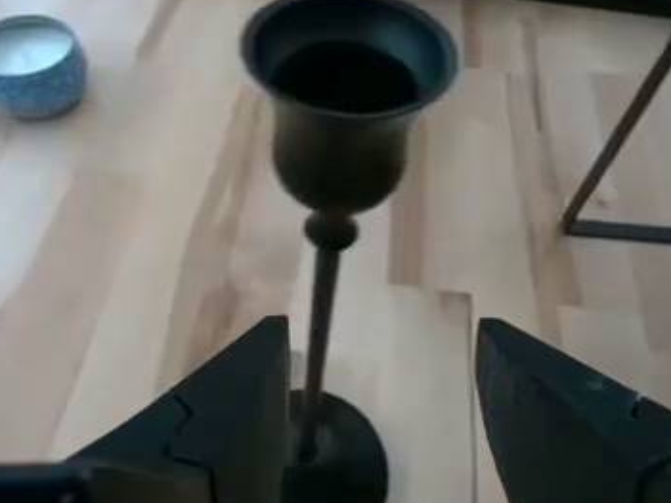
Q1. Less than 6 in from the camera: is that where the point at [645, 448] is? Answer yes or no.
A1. yes

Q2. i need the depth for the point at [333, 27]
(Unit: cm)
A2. 9.9 cm

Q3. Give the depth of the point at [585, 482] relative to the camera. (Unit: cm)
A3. 7.1 cm

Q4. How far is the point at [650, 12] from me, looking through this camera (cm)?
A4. 47.7 cm

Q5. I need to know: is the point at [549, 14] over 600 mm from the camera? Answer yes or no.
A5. no

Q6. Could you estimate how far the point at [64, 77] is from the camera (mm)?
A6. 350 mm

